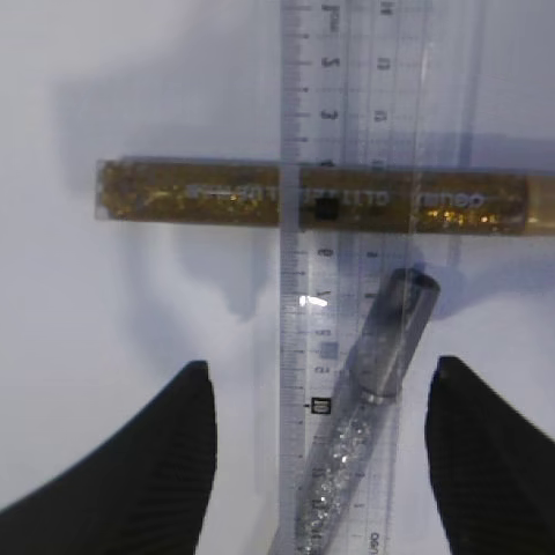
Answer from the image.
> how much do we translate the arm in the plane at right angles to the fingers to target the gold glue pen at 392,201
right by 2 cm; up by 3 cm
> What about the ruler at 353,52, within 3 cm of the jaw tips?
no
> How far ahead along the tool axis is the gold glue pen at 392,201 from the TCP?
around 2 cm
